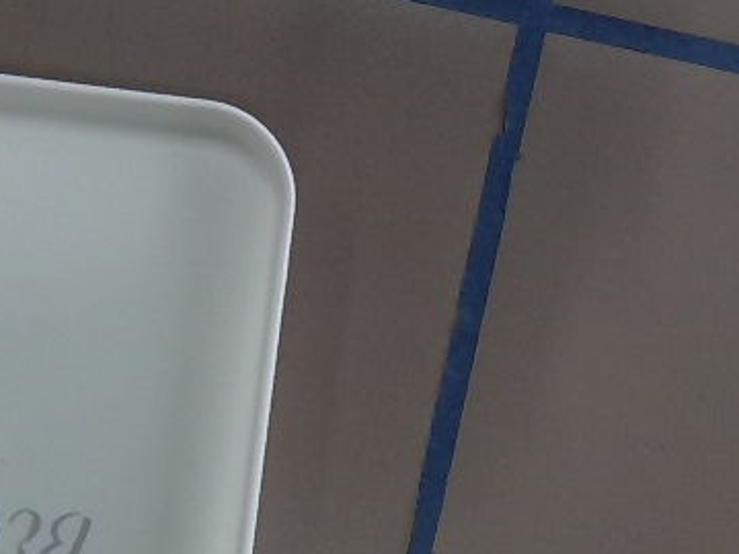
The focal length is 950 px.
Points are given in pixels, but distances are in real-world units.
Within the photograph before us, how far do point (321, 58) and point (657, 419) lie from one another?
17.9 centimetres

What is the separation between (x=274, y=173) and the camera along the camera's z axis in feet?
1.098

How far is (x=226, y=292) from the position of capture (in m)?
0.336

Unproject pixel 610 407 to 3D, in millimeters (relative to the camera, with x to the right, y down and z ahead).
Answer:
(88, 48, 347)

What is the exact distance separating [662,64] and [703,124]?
0.086 ft

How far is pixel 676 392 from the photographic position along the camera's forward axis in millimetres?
349

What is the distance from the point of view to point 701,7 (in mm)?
352

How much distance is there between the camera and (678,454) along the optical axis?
0.349 m

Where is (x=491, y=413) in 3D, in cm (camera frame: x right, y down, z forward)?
(4.4, 5.0, 34.4)

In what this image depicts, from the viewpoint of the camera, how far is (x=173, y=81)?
33.8 cm

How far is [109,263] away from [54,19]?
8.8cm

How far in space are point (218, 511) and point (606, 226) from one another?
173mm

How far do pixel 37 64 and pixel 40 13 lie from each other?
0.018 metres

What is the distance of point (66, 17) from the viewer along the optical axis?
1.101 ft

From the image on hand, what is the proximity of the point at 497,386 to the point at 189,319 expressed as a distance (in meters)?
0.113

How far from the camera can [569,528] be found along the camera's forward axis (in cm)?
34.5

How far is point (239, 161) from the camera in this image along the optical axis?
336 millimetres

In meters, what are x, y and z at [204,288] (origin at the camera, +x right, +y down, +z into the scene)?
(-0.059, 0.004, 0.335)
